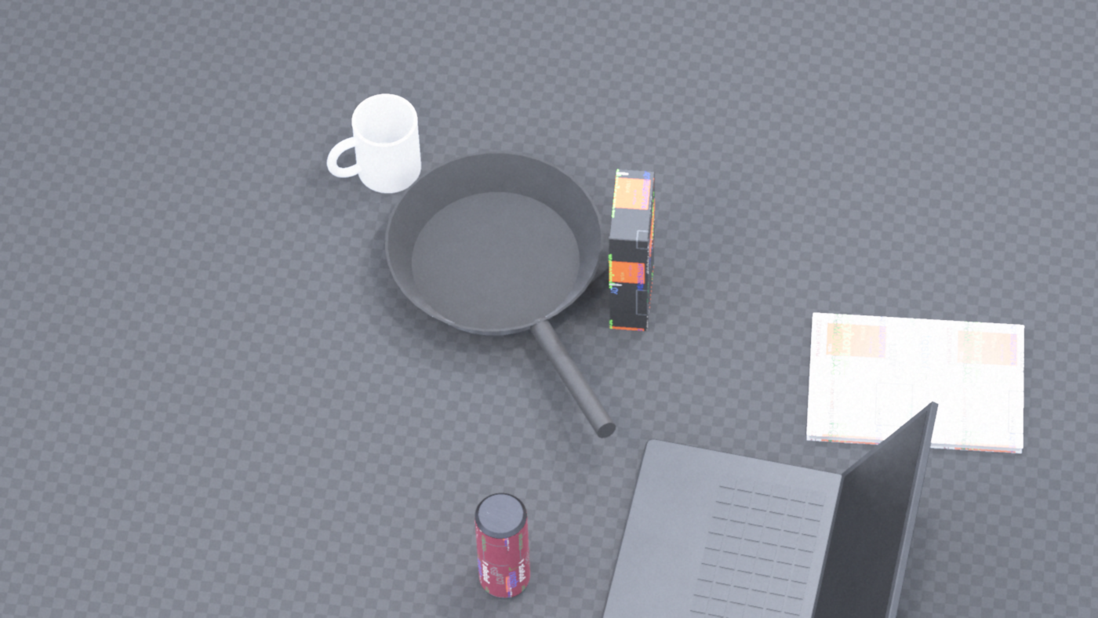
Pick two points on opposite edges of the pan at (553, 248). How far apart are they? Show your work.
Real size ≈ 19.2 cm
Endpoints: (492, 335), (590, 198)
Size in pixels = √((590 - 492)² + (335 - 198)²) = 168 px
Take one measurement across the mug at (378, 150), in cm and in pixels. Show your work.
Real size ≈ 10.6 cm
Endpoints: (366, 185), (399, 97)
Size in pixels = √((399 - 366)² + (185 - 97)²) = 94 px
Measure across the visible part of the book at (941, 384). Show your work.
Real size ≈ 22.7 cm
Endpoints: (810, 376), (1022, 389)
Size in pixels = √((1022 - 810)² + (389 - 376)²) = 212 px
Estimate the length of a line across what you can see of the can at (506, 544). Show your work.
Real size ≈ 5.3 cm
Endpoints: (476, 547), (528, 543)
Size in pixels = √((528 - 476)² + (547 - 543)²) = 52 px
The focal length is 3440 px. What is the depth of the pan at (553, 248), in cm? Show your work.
Distance from the camera = focal length · real size / size in pixels = 3440 · 19.2 / 168 = 393.1 cm
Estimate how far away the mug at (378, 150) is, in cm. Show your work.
Distance from the camera = focal length · real size / size in pixels = 3440 · 10.6 / 94 = 387.9 cm
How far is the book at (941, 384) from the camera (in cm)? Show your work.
Distance from the camera = focal length · real size / size in pixels = 3440 · 22.7 / 212 = 368.3 cm
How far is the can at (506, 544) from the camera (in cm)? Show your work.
Distance from the camera = focal length · real size / size in pixels = 3440 · 5.3 / 52 = 350.6 cm
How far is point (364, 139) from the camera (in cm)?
379.6
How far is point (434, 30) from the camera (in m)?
3.991
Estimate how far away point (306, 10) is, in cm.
401.1
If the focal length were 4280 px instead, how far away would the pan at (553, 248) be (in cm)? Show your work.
Distance from the camera = focal length · real size / size in pixels = 4280 · 19.2 / 168 = 489.1 cm
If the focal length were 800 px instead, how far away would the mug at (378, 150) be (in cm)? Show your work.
Distance from the camera = focal length · real size / size in pixels = 800 · 10.6 / 94 = 90.2 cm
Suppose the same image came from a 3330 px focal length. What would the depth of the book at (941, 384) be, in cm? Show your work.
Distance from the camera = focal length · real size / size in pixels = 3330 · 22.7 / 212 = 356.6 cm
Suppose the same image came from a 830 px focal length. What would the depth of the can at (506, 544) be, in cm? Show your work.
Distance from the camera = focal length · real size / size in pixels = 830 · 5.3 / 52 = 84.6 cm
